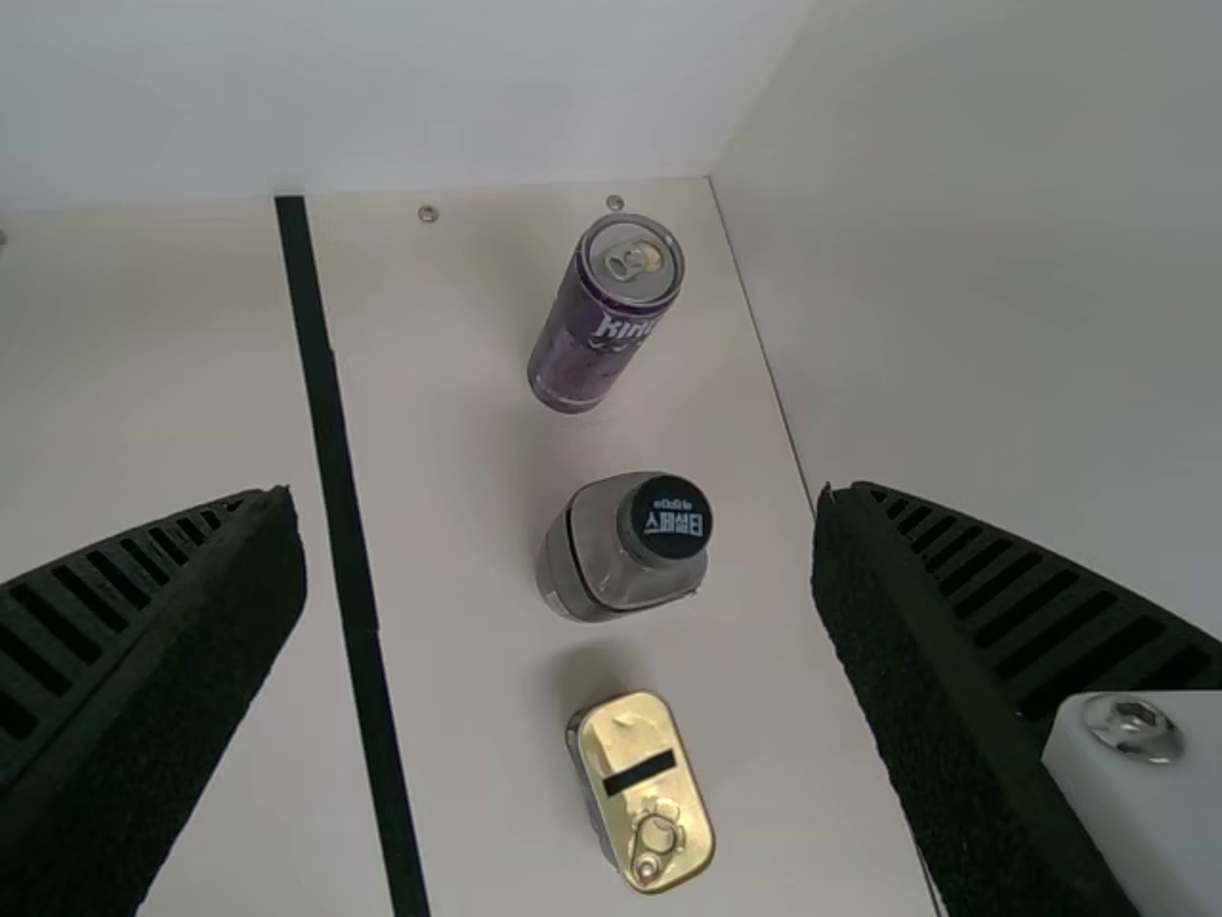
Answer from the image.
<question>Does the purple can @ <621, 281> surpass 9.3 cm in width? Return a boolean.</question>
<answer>false</answer>
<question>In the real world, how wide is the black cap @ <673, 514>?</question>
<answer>Somewhere near 3.7 cm.</answer>
